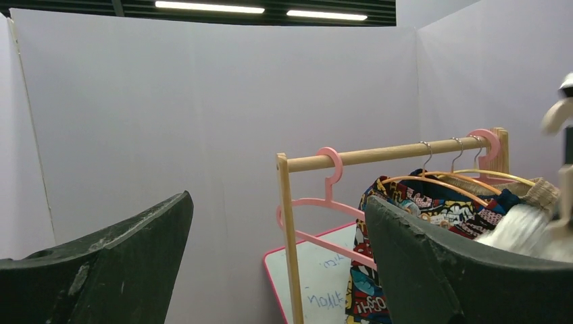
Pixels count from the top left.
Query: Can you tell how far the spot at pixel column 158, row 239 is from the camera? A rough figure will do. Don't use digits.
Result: eleven centimetres
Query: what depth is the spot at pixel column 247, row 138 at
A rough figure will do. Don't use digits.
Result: eighty-seven centimetres
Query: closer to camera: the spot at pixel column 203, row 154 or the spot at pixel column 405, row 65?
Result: the spot at pixel column 203, row 154
